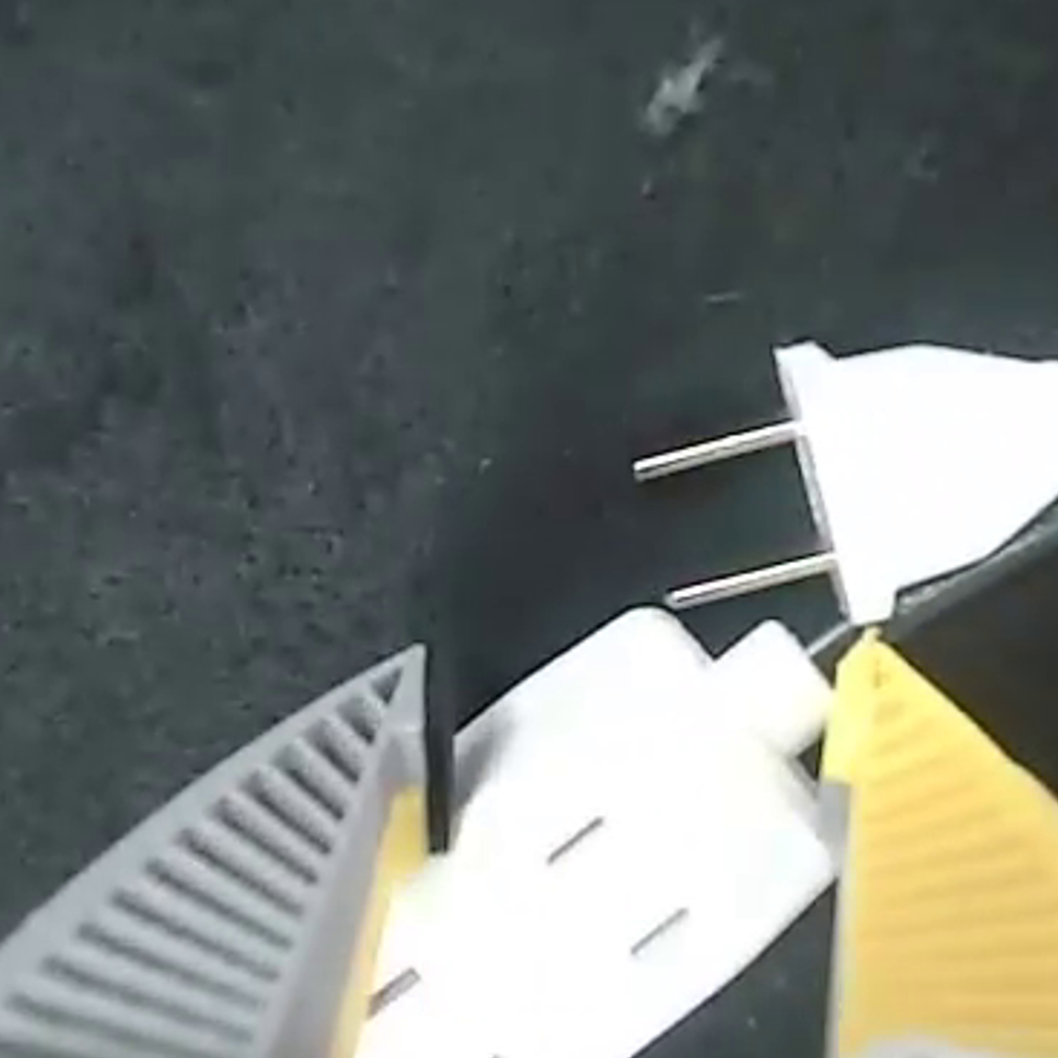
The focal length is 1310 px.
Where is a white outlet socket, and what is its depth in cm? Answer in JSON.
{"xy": [586, 938], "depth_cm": 11.8}
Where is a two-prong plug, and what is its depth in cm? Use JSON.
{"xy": [929, 462], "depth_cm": 11.1}
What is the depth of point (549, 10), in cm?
11.4
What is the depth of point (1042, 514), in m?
0.122
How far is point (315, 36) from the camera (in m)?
0.116
